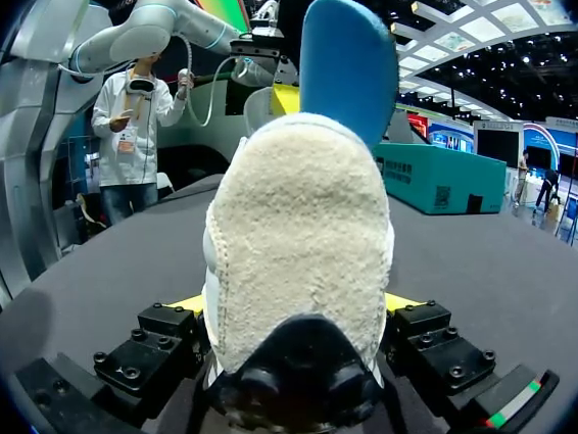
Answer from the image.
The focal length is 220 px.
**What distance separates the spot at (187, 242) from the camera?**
approximately 266mm

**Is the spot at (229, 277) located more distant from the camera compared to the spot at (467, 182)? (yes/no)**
no

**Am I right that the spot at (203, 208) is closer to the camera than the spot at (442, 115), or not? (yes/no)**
yes

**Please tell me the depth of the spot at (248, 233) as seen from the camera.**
approximately 60mm

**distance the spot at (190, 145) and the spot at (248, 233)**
approximately 2798mm

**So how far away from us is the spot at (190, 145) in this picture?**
approximately 2410mm

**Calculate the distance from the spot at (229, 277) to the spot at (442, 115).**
approximately 8275mm

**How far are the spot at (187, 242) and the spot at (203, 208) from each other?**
approximately 169mm

